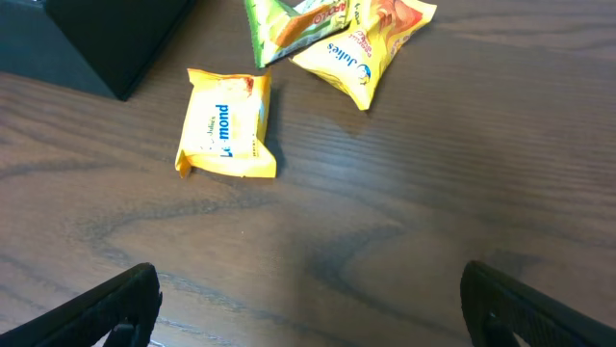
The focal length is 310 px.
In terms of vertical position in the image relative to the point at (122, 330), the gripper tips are further up.
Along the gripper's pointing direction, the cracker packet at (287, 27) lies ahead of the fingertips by 17.8 centimeters.
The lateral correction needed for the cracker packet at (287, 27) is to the left.
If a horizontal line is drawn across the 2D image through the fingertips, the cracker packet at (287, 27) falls above it.
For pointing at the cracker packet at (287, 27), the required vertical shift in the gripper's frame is up.
